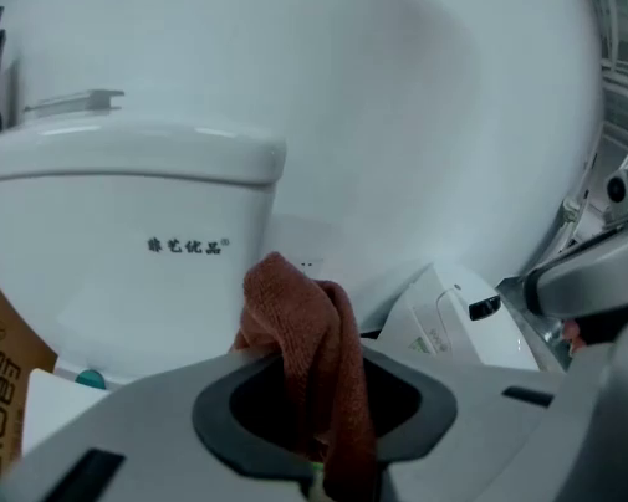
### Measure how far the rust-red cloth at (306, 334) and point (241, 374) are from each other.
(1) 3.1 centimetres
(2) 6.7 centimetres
1

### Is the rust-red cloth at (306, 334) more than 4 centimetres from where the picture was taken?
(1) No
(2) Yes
2

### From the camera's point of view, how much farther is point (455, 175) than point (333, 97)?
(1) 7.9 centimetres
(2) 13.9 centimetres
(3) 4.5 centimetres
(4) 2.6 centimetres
2

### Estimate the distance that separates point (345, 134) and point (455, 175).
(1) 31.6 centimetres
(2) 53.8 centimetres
1

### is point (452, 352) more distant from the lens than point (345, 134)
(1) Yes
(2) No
1

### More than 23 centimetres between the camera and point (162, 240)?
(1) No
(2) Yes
1

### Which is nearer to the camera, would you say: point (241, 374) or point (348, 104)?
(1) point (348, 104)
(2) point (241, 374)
2

